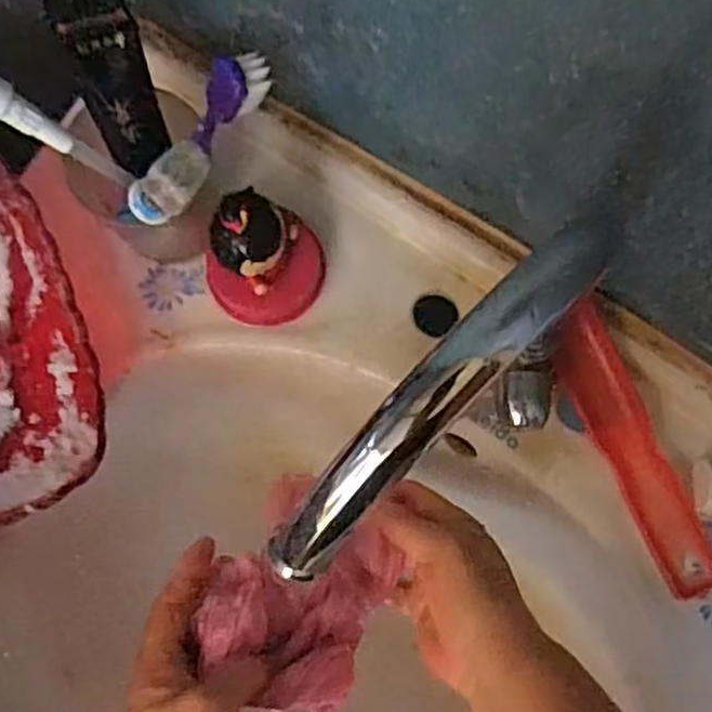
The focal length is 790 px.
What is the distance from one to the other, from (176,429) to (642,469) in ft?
0.90

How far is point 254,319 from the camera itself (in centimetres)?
48.6

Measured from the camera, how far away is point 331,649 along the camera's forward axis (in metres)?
0.41

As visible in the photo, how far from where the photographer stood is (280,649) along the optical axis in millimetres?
396

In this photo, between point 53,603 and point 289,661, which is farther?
point 53,603

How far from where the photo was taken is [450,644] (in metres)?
0.39

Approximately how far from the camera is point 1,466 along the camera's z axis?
46.2 centimetres

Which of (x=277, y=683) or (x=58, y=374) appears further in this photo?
(x=58, y=374)

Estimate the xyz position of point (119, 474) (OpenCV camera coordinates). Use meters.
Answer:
(-0.138, 0.070, 0.468)

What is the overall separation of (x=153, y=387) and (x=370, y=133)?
0.19 meters

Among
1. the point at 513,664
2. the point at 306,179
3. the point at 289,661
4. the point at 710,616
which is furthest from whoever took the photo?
the point at 306,179

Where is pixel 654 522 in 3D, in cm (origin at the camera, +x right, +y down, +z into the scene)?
(17.4, 9.7, 44.6)

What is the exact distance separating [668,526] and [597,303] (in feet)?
0.45

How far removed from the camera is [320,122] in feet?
1.60

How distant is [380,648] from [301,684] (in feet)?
0.56

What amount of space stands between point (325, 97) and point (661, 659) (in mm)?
372

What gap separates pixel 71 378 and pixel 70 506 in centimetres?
7.4

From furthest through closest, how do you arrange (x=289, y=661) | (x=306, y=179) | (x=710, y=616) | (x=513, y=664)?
(x=306, y=179), (x=710, y=616), (x=289, y=661), (x=513, y=664)

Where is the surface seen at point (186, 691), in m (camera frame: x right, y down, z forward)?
(-0.079, 0.156, 0.355)

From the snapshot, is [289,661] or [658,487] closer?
[289,661]

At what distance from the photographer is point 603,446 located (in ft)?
1.48

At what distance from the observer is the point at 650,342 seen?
44.9 cm

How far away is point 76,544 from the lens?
0.46 m
